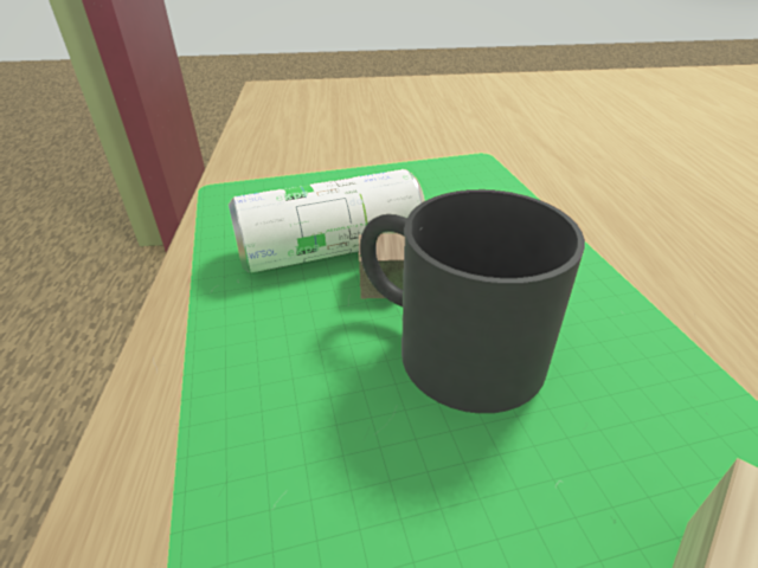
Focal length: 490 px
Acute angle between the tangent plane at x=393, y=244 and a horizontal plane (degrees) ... 0
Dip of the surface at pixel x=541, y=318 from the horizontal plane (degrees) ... 90
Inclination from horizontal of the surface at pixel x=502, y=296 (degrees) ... 90
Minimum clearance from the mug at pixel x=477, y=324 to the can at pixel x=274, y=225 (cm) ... 4.6
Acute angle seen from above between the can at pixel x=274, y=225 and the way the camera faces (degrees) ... 71
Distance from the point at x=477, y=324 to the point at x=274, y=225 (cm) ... 16.4
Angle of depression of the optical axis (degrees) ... 38
